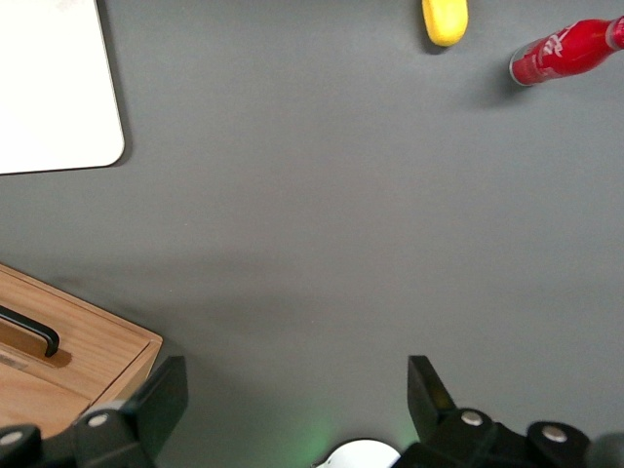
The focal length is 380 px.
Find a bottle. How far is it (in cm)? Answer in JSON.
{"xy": [572, 51], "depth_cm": 38.3}
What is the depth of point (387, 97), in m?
0.51
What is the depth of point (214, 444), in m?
0.66
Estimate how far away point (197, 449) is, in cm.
66.0
